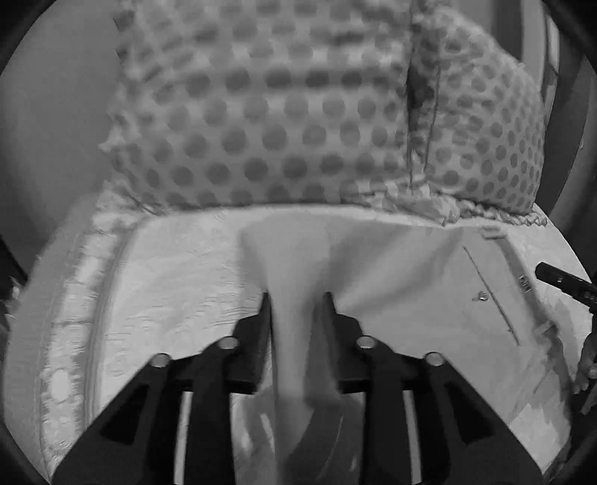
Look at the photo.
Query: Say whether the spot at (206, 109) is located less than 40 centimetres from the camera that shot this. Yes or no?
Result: yes
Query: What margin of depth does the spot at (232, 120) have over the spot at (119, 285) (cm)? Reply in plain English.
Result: Depth difference is 3.6 centimetres.
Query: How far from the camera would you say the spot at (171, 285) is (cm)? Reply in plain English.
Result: 19.1 centimetres, roughly.
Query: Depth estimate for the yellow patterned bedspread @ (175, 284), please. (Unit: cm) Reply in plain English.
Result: 19.4 centimetres, roughly.
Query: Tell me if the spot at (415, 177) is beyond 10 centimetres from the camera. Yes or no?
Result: yes
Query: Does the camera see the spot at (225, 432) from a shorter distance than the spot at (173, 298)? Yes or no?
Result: yes
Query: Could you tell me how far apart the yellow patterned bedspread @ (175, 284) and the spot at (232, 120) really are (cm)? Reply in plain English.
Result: roughly 18.1 centimetres
